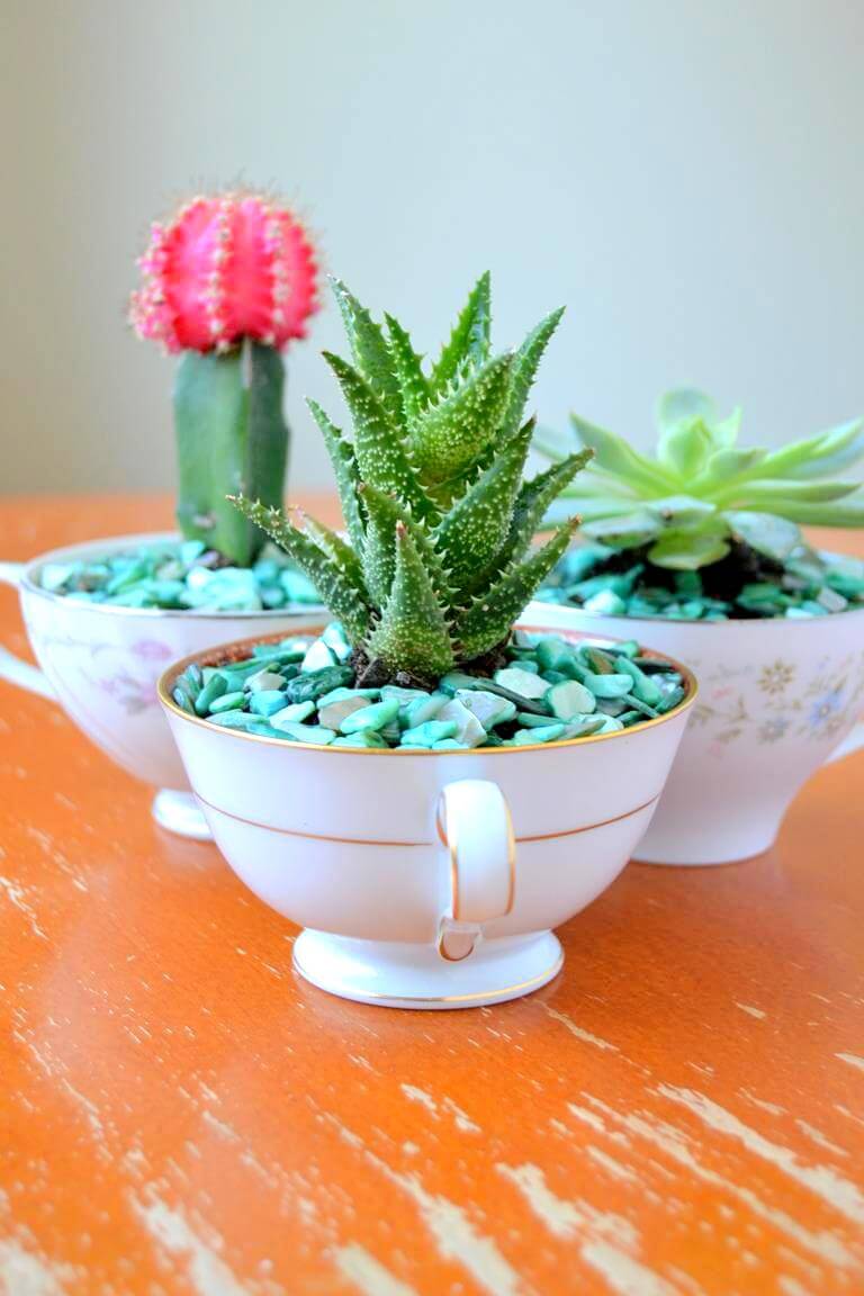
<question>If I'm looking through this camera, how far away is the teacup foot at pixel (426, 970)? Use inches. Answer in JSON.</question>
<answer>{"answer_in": 15.3}</answer>
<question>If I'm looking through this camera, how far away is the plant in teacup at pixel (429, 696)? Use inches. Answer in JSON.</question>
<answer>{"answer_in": 15.0}</answer>
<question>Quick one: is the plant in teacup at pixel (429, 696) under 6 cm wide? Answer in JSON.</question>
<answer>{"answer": false}</answer>
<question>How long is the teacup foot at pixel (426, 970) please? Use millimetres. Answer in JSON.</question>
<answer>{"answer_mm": 48}</answer>
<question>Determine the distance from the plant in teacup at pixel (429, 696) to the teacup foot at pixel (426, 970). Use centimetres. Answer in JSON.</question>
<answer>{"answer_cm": 5.1}</answer>
